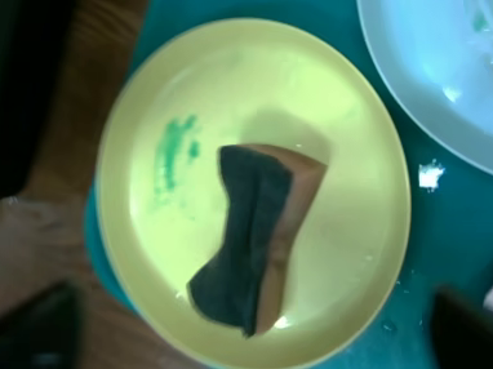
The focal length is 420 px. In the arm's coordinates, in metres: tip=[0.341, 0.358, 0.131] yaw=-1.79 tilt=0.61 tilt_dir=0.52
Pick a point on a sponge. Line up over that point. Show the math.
Sponge: pixel (251, 234)
Going straight down, the gripper lands at: (361, 220)
Offset right in the picture: about -0.049 m
Offset up in the picture: about -0.007 m
Picture right, in the arm's axes = (cos(yaw), sin(yaw)) = (cos(-1.79), sin(-1.79)) = (-0.217, -0.976)
Picture up, in the arm's axes = (-sin(yaw), cos(yaw)) = (0.976, -0.217)
Move = offset right * picture right + offset up * picture up = -0.049 * (-0.217, -0.976) + (-0.007) * (0.976, -0.217) = (0.004, 0.049) m
New position = tip + move = (0.341, 0.358) + (0.004, 0.049) = (0.345, 0.407) m
Length of the move = sqrt(0.004^2 + 0.049^2) = 0.049 m
Lined up to begin with (within 0.02 m)? 0.049 >= 0.02, so no
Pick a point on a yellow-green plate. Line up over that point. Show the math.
Yellow-green plate: pixel (334, 111)
Going straight down, the gripper lands at: (361, 220)
Offset right in the picture: about -0.013 m
Offset up in the picture: about 0.054 m
Picture right, in the arm's axes = (cos(yaw), sin(yaw)) = (cos(-1.79), sin(-1.79)) = (-0.217, -0.976)
Picture up, in the arm's axes = (-sin(yaw), cos(yaw)) = (0.976, -0.217)
Move = offset right * picture right + offset up * picture up = -0.013 * (-0.217, -0.976) + 0.054 * (0.976, -0.217) = (0.056, 0.001) m
New position = tip + move = (0.341, 0.358) + (0.056, 0.001) = (0.397, 0.359) m
Length of the move = sqrt(0.056^2 + 0.001^2) = 0.056 m
Lined up to begin with (within 0.02 m)? 0.056 >= 0.02, so no
